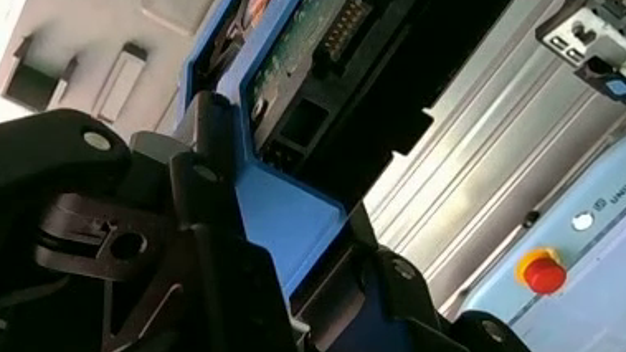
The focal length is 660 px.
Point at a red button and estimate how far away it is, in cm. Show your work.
Pixel: (544, 275)
Edges: (531, 262), (559, 290)
Apparent span = √((559 - 531)² + (290 - 262)²) = 40 px
Real span ≈ 3.1 cm
Depth = focal length × real span / apparent span = 660 × 3.1 / 40 = 51.1 cm
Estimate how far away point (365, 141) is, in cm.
13.1
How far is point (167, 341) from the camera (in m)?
0.085
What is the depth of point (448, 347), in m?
0.102
